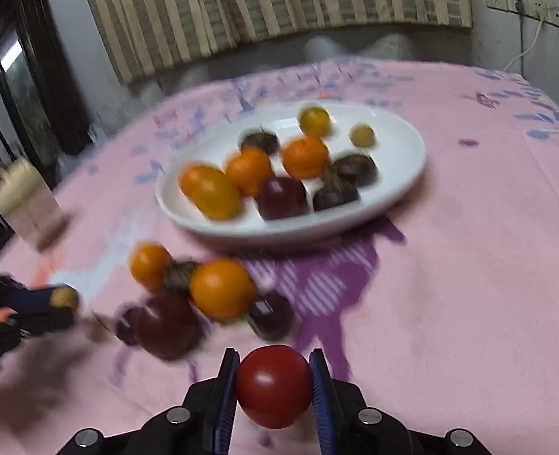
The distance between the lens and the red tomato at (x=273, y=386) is 9.2 cm.
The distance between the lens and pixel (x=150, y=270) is 21.6 cm.
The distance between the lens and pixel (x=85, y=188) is 45.5 cm.
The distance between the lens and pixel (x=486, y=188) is 22.6 cm.
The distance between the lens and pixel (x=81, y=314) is 22.6 cm.
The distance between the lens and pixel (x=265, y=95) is 54.2 cm.
